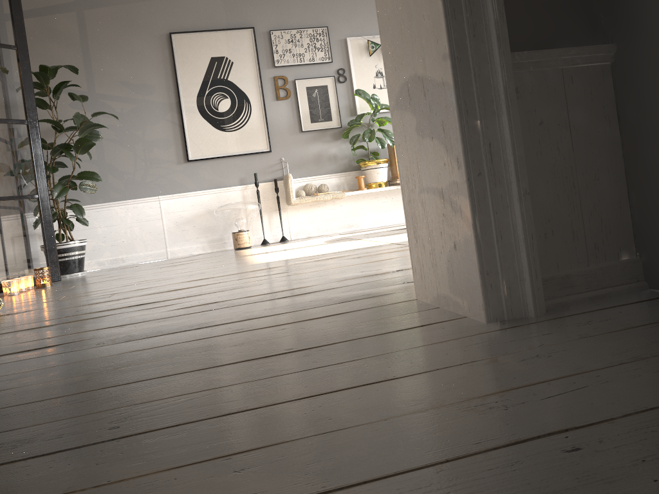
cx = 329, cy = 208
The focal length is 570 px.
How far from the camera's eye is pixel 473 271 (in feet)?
4.18

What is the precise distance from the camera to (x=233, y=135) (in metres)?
5.51

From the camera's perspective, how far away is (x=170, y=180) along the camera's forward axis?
17.7 feet

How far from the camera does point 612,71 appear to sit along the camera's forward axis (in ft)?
4.54

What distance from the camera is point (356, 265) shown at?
2.73 metres

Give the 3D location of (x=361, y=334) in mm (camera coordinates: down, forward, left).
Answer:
(293, 1316, -74)

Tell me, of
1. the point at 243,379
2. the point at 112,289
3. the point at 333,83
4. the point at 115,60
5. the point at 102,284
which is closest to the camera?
the point at 243,379

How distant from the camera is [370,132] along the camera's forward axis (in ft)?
17.8

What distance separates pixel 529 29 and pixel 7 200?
3.85 meters

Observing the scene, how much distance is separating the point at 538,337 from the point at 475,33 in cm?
66

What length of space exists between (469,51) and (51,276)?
12.8 feet

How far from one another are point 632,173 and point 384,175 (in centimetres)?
420

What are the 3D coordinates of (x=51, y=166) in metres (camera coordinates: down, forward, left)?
(-0.36, 4.89, 2.39)

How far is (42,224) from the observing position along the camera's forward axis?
13.8ft

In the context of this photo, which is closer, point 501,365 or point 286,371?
point 501,365

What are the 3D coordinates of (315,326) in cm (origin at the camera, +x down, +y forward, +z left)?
(31, 148, 4)

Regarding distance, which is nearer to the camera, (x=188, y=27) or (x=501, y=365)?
(x=501, y=365)

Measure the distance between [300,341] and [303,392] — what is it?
0.36 metres

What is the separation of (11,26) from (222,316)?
3.54 metres

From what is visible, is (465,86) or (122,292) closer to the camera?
(465,86)

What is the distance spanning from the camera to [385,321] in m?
1.42

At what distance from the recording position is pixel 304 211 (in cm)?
567

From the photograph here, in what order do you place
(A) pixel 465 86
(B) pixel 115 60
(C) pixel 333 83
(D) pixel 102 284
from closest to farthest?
(A) pixel 465 86, (D) pixel 102 284, (B) pixel 115 60, (C) pixel 333 83
